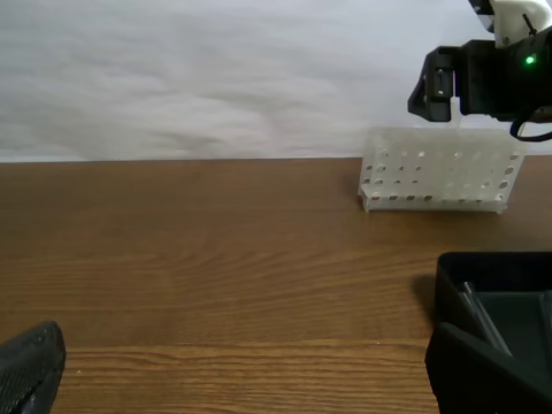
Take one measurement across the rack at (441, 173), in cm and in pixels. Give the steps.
Physical size ≈ 18.5 cm
Edges: (362, 168), (519, 170)
Apparent size = √((519 − 362)² + (170 − 168)²) = 157 px
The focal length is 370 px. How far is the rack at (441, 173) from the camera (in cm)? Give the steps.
Distance = focal length × physical size / apparent size = 370 × 18.5 / 157 = 43.6 cm
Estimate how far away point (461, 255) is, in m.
0.334
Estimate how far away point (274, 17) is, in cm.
53.0
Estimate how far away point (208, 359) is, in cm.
29.3
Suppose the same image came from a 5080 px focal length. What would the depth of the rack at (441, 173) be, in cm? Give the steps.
Distance = focal length × physical size / apparent size = 5080 × 18.5 / 157 = 598.6 cm
